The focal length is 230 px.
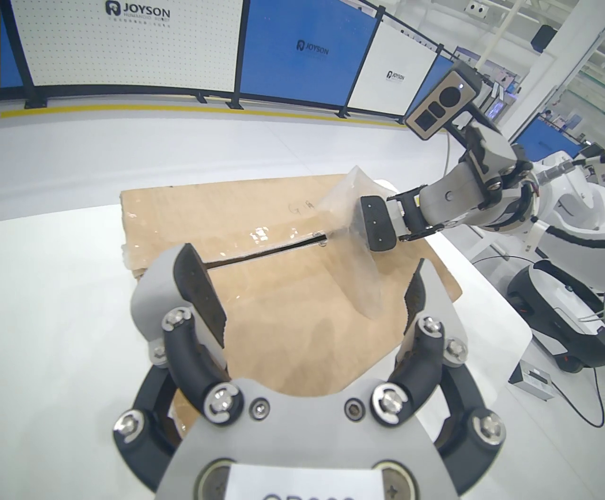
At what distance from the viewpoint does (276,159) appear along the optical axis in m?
1.810

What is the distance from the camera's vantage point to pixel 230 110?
2091mm

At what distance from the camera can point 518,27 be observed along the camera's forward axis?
3543 mm

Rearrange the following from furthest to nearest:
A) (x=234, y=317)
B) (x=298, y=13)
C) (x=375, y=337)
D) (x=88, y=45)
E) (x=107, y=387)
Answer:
(x=298, y=13) > (x=88, y=45) > (x=107, y=387) > (x=375, y=337) > (x=234, y=317)

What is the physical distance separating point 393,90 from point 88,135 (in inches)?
129.26

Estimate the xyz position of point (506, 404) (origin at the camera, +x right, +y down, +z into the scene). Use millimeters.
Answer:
(996, 772, 1036)

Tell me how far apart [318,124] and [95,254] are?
261.5 centimetres

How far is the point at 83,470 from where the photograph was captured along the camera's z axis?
0.625 ft

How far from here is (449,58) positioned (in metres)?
2.868

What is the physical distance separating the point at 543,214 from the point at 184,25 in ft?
7.768

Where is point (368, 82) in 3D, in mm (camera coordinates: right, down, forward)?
(737, -2028, 2653)

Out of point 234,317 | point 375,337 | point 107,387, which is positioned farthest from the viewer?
point 107,387

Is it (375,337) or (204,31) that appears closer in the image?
(375,337)

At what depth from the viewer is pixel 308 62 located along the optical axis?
7.011 feet

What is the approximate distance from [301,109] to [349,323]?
2.940 metres

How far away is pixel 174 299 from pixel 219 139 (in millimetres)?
1998

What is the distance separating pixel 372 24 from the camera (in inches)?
83.41

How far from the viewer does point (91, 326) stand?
265 mm

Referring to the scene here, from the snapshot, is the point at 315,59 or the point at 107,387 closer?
the point at 107,387

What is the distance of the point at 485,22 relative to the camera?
3710 millimetres

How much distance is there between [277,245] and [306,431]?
0.560ft

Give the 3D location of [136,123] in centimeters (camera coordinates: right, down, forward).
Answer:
(-124.6, -92.3, 157.1)

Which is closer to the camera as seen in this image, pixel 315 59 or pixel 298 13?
pixel 298 13
